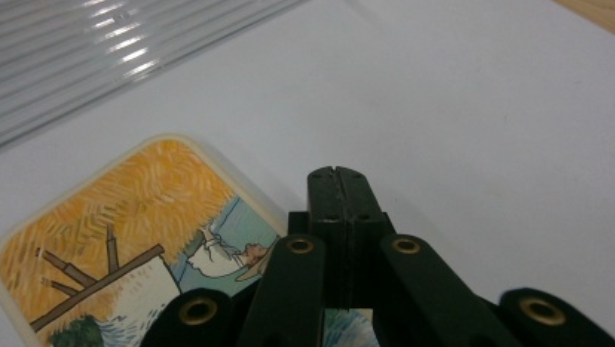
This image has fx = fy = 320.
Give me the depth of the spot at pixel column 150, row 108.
About 6.0in
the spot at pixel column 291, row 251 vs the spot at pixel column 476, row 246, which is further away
The spot at pixel column 476, row 246
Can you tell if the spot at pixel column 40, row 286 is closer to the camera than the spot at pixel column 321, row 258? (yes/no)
No
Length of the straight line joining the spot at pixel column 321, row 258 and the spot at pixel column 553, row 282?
About 4.6in
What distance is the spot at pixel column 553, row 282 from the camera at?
About 5.1in
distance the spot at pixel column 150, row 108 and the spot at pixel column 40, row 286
About 3.3in
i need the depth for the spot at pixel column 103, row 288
About 4.1in
